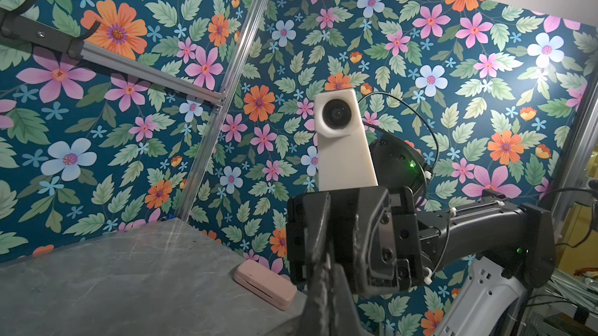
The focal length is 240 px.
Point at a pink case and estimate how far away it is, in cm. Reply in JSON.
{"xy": [255, 276], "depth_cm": 62.8}
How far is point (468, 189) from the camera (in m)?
0.68
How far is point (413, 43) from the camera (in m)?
0.73
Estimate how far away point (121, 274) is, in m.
0.51
